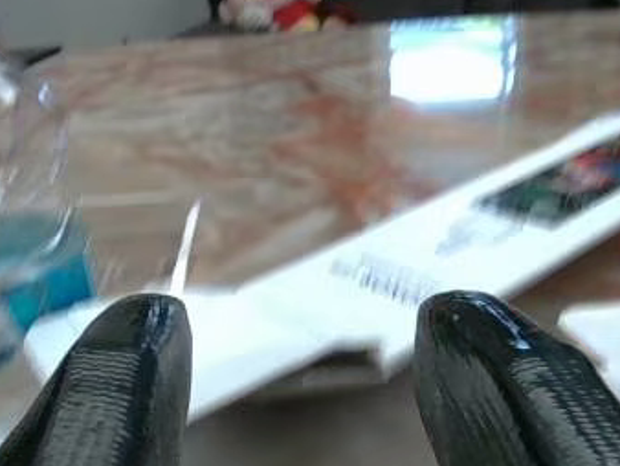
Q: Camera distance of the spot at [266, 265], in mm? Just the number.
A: 326
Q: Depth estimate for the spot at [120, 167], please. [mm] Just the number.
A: 472
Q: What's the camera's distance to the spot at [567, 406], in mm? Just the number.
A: 68
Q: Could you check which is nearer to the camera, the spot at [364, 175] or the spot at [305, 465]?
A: spot at [305, 465]
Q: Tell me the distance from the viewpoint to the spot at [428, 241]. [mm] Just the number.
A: 268
